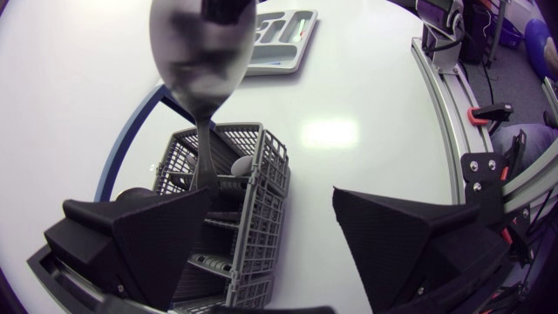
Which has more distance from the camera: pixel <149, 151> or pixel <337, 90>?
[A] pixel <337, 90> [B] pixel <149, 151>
[B]
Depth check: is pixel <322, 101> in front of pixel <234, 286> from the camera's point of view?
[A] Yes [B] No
[B]
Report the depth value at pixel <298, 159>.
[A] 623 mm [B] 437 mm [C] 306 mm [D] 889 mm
[C]
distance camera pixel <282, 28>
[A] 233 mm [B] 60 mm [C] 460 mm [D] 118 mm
[C]
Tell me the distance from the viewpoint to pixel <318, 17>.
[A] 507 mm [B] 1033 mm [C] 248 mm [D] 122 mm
[A]
